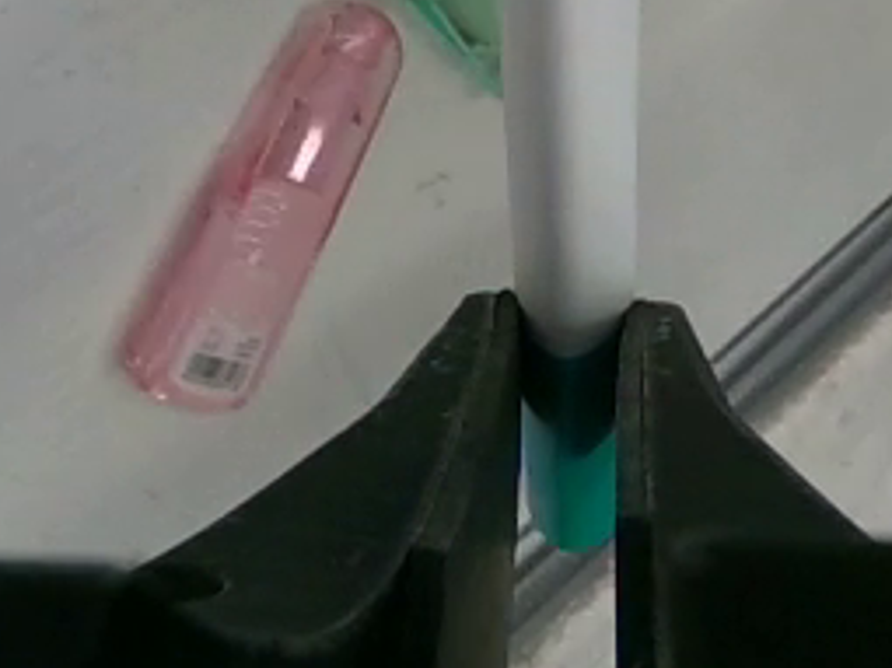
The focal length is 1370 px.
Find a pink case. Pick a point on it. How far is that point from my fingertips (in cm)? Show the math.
Where the fingertips would meet: pixel (571, 322), depth ≈ 14.9 cm
Pink case: pixel (222, 295), depth ≈ 26.1 cm
Forward = object depth - fingertip depth = 26.1 - 14.9 = 11.2 cm
Right of the fingertips ≈ -7.1 cm
Down from the fingertips ≈ 0.7 cm
Straight-line distance = sqrt(forward^2 + right^2 + down^2) = sqrt(11.2^2 + (-7.1)^2 + 0.7^2) = 13.3 cm
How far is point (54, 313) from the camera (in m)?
0.249
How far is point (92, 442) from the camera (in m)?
0.265
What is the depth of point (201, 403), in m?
0.265
